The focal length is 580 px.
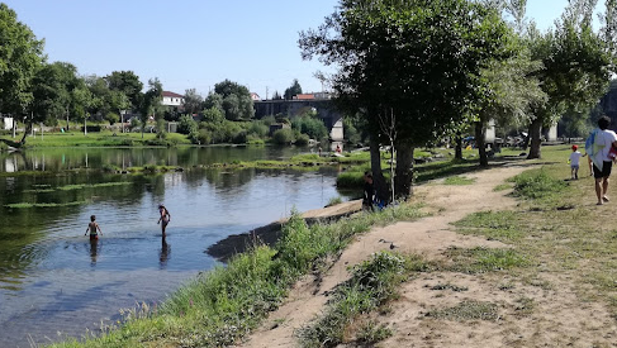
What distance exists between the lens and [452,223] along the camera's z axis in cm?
1604

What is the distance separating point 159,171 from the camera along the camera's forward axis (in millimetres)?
60229

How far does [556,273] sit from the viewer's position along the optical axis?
10224 millimetres

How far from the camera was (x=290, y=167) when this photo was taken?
6732 cm

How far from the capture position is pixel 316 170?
2545 inches

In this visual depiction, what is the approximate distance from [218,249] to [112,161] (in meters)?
54.3

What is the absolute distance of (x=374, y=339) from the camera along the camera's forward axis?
856 centimetres

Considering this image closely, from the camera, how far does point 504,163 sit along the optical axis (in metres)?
38.9

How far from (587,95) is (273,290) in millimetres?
32177

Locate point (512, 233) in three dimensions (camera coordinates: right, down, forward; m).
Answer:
(4.73, 1.39, 13.80)

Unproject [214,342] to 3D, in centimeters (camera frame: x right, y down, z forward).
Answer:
(-167, 300, 1026)

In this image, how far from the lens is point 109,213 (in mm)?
34176

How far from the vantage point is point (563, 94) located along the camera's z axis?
124ft

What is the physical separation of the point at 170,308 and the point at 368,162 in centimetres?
5850

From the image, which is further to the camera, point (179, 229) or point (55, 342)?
point (179, 229)

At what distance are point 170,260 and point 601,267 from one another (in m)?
16.1

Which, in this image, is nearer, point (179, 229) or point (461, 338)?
point (461, 338)

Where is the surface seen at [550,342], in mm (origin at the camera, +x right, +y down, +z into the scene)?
(3110, 2173, 7641)

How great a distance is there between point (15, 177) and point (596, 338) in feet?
176

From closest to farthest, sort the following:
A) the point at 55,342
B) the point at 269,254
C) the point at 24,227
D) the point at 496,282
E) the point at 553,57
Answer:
the point at 496,282 < the point at 55,342 < the point at 269,254 < the point at 24,227 < the point at 553,57

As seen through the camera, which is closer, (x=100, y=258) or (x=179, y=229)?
(x=100, y=258)

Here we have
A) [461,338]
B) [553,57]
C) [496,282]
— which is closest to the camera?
[461,338]

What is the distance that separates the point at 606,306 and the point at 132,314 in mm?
10695
